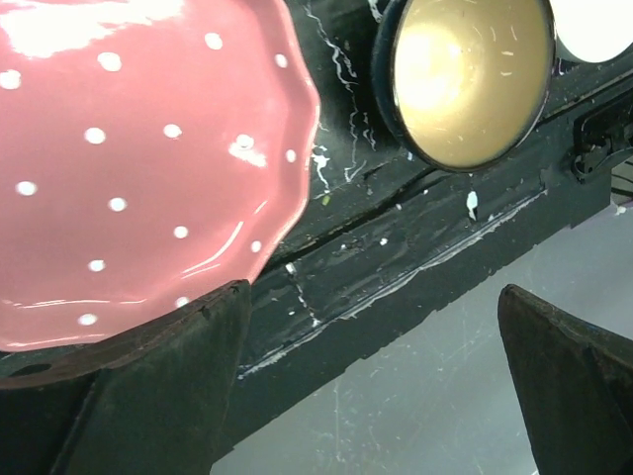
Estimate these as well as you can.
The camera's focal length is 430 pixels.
Rotating the image by a full turn, which half holds the pink plate located at (143, 111), right or left?
left
Sweeping sideways from the photo's centre, which direction gets you to the pink plate located at (143, 111) before you hit the edge, right or left?
left
